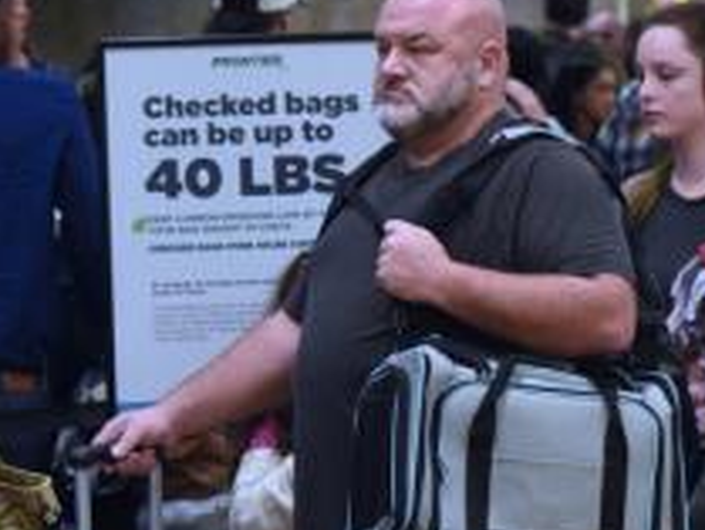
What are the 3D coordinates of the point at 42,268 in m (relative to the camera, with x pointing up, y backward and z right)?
(-0.01, -10.42, -0.60)

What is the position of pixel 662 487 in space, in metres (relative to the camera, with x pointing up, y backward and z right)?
(-0.32, -7.85, 0.45)

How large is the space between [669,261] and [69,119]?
118cm

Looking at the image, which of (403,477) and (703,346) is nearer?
(403,477)

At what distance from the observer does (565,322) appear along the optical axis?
7772 millimetres

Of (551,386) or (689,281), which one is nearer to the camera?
(551,386)

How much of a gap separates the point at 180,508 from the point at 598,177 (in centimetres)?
204

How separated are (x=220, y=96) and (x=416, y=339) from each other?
2.32 m

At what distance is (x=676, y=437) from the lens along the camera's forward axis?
7901 millimetres

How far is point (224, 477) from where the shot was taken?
32.5 ft

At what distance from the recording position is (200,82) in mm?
10120

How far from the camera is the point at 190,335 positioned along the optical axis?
10.1 metres

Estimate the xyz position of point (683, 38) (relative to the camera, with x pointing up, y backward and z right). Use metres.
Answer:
(0.44, -10.55, 0.64)

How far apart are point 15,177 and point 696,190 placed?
132cm

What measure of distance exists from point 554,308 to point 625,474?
10.1 inches

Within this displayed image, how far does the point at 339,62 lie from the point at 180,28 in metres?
22.2

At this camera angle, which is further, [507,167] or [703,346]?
[703,346]

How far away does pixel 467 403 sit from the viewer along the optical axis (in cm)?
764

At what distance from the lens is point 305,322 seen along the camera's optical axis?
8200mm

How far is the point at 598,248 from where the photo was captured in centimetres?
786

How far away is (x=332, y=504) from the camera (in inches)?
314
